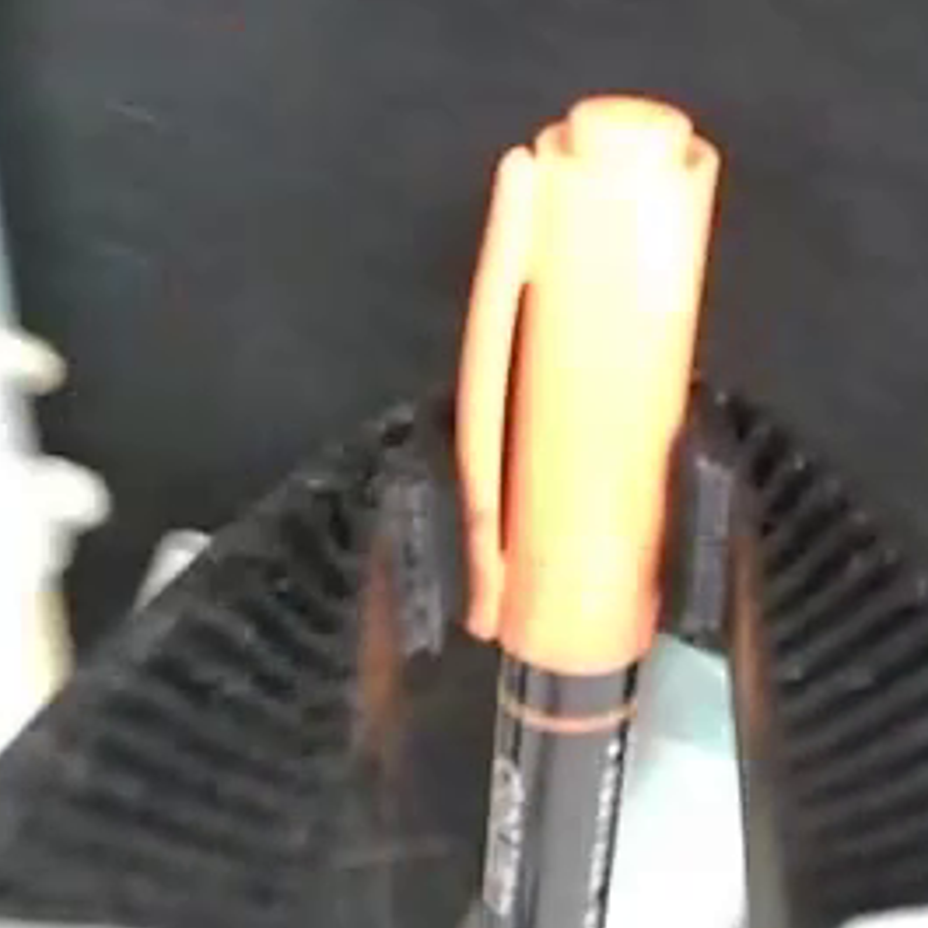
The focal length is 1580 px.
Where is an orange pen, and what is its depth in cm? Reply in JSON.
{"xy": [597, 239], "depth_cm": 11.5}
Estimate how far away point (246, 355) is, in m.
0.142
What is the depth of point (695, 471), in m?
0.123
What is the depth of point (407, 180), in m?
0.136
